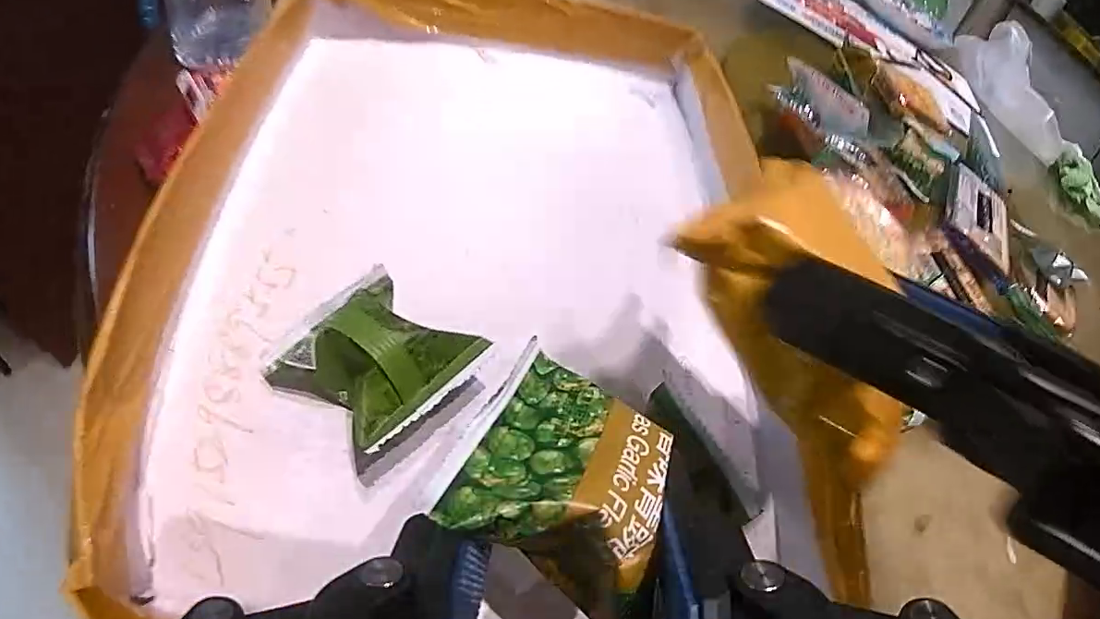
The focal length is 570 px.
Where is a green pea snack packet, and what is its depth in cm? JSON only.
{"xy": [556, 473], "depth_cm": 10.2}
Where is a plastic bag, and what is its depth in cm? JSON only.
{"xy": [997, 68], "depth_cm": 52.3}
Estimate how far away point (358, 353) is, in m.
0.151
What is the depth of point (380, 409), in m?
0.148
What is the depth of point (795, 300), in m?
0.103
